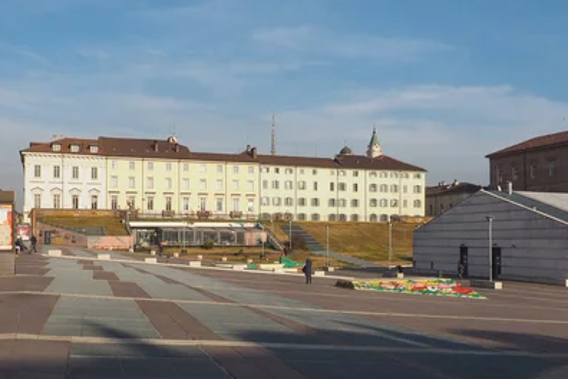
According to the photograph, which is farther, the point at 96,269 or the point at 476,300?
the point at 96,269

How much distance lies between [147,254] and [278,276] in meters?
28.1

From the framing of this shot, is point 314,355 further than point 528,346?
No

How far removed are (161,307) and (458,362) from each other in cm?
975

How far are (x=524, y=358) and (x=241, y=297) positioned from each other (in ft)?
43.8

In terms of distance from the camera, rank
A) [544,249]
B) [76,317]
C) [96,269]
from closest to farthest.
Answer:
[76,317]
[96,269]
[544,249]

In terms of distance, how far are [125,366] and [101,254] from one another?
52.8 m

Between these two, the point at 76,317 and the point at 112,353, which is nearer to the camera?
the point at 112,353

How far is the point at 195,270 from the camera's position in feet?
172

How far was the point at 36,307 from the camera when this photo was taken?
65.0 feet

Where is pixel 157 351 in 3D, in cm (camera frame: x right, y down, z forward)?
(-253, 321, 1478)

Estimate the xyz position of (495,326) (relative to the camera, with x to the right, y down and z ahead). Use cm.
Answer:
(674, 436, 2363)

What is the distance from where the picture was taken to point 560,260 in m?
49.2

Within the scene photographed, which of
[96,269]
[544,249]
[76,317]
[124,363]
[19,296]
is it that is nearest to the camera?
[124,363]

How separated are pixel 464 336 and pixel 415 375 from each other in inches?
276

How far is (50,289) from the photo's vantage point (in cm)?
2562

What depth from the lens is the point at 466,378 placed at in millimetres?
14206

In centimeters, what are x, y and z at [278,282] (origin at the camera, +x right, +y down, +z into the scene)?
(-29, 542, 4341)

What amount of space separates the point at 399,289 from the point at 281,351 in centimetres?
2512

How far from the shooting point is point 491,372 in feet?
49.1

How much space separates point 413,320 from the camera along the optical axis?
78.9 feet

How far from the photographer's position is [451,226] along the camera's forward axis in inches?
2403

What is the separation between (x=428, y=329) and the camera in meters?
21.8
